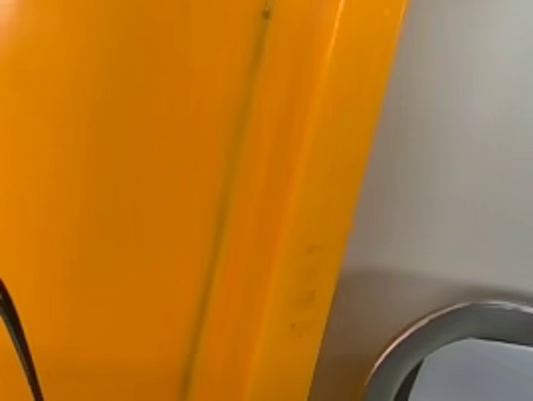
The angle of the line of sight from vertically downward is 16°.
